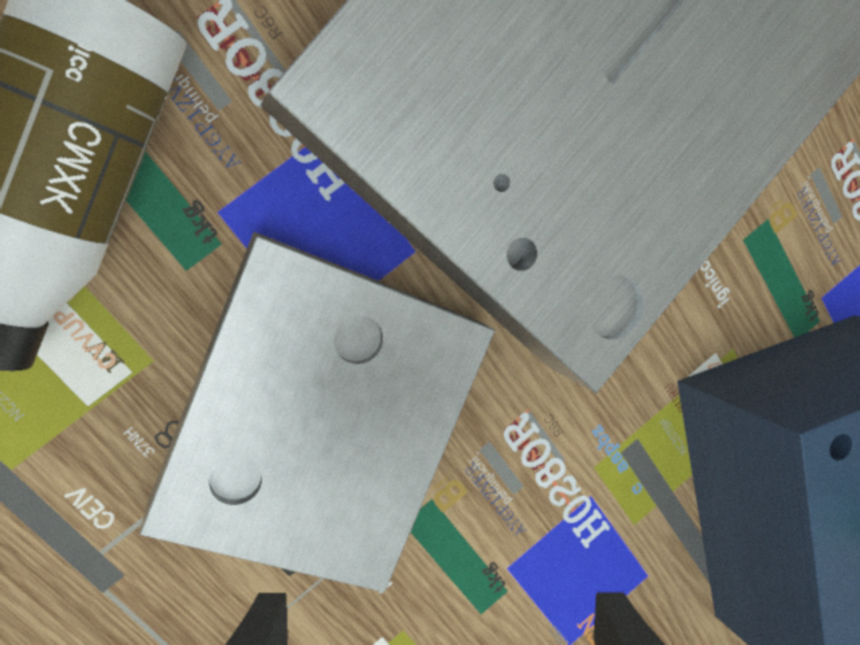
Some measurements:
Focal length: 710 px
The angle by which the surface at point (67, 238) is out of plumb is 50 deg.
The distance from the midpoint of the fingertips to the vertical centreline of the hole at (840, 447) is 0.159 m.
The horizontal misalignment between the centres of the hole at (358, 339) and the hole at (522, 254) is 0.058 m.
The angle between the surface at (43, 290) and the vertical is 43 deg.
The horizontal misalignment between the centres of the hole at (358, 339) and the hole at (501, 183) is 0.067 m.
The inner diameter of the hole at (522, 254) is 0.011 m.
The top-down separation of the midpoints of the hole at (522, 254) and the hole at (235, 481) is 0.118 m.
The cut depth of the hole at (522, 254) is 0.012 m.
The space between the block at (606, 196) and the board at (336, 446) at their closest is 0.005 m.
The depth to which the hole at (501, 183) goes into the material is 0.008 m.
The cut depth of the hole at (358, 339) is 0.004 m.
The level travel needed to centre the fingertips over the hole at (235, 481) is 0.041 m.
